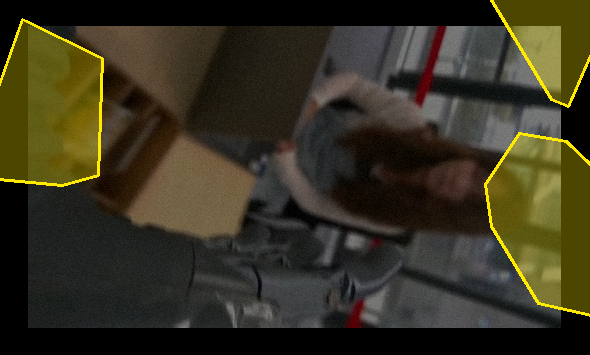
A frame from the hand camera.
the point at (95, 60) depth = 31.6 centimetres
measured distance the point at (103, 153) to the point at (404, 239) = 111.2 centimetres
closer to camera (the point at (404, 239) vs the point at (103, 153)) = The point at (103, 153)
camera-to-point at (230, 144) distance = 61.0 centimetres
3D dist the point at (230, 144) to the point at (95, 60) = 30.6 centimetres
